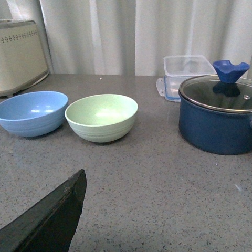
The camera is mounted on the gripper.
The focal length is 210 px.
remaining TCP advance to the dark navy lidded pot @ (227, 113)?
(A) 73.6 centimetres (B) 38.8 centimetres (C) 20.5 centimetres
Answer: (C)
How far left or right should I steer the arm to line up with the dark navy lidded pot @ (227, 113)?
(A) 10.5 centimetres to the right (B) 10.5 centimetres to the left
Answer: (A)
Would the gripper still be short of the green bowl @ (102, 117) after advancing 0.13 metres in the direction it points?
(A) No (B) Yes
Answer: (B)
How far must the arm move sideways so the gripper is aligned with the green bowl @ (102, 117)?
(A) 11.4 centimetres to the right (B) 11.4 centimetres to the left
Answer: (B)
